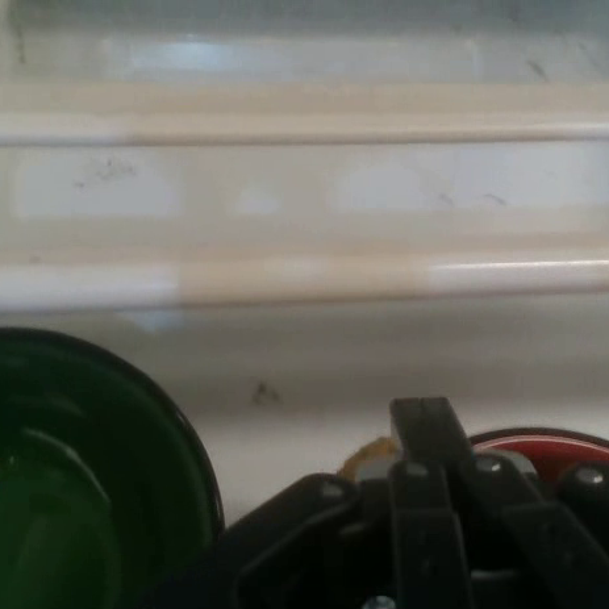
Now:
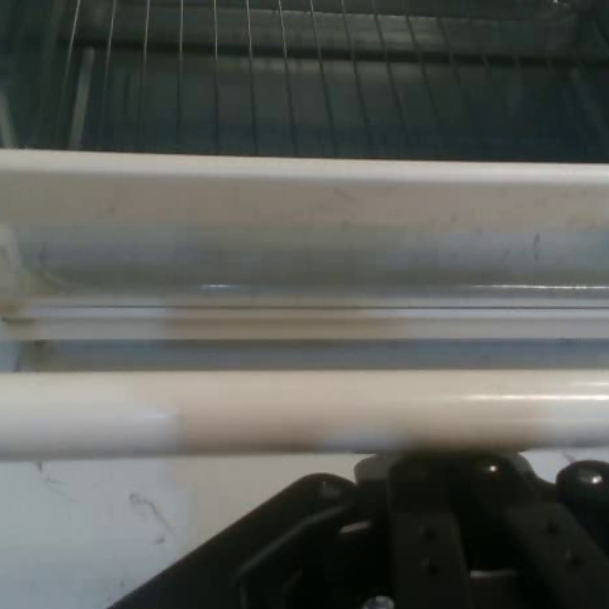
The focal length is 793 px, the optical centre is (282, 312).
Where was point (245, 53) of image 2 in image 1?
out of view
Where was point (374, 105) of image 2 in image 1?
out of view
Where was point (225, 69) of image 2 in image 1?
out of view
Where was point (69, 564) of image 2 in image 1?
[58, 148]
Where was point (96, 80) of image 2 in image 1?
out of view
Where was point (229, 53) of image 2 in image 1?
out of view
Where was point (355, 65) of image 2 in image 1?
out of view
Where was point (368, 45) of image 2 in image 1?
out of view
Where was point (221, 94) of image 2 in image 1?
out of view
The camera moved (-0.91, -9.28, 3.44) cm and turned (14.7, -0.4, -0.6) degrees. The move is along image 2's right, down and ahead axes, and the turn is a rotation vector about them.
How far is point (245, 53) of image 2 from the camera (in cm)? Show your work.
Same point in image 1: out of view, so can't triangulate
Depth ≈ 59.4 cm
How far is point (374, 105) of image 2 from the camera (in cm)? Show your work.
Same point in image 1: out of view, so can't triangulate
Depth ≈ 58.3 cm
